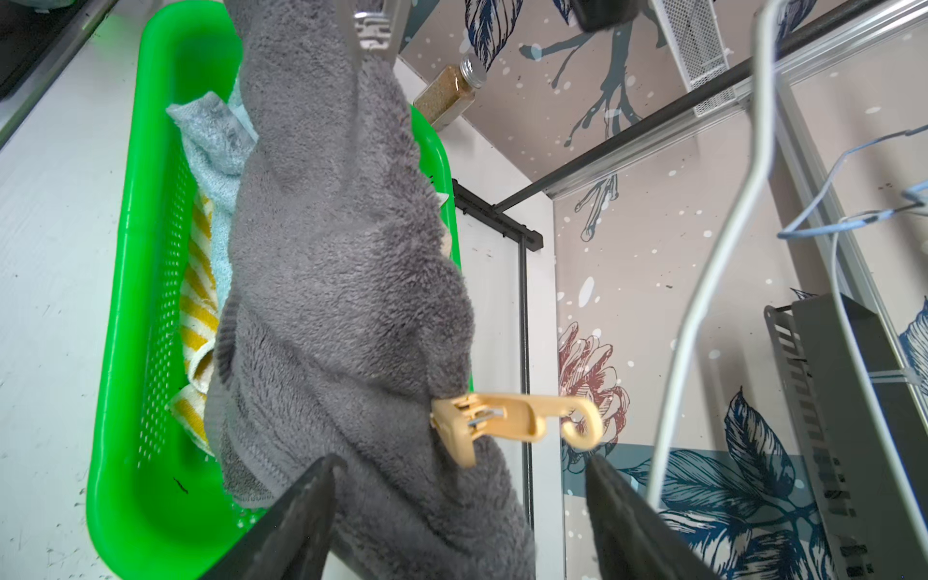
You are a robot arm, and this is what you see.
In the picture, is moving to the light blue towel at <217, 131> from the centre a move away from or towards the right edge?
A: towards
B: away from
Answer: B
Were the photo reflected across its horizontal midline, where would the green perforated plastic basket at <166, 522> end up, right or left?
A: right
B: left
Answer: B
